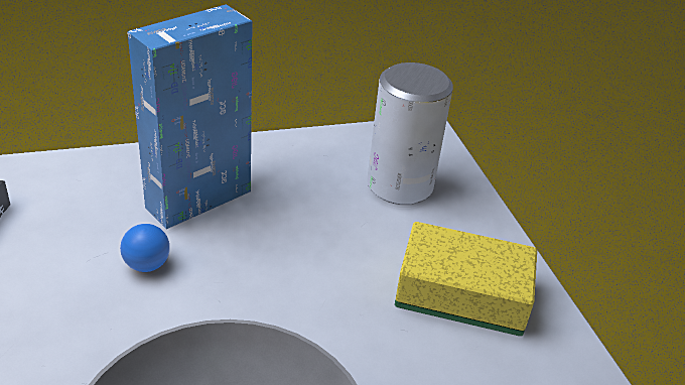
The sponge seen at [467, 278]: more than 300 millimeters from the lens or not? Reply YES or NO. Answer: YES
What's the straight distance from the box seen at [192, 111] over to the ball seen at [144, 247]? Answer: The box seen at [192, 111] and the ball seen at [144, 247] are 117 millimeters apart.
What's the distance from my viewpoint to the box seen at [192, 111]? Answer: Relative to the camera, the box seen at [192, 111] sits at a depth of 631 millimeters.
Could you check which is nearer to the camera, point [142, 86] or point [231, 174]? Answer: Comparing point [142, 86] and point [231, 174], the smaller distance from the camera belongs to point [142, 86].
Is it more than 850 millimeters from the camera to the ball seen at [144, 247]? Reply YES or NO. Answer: NO
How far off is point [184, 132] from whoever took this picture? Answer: The camera depth at point [184, 132] is 637 millimeters.
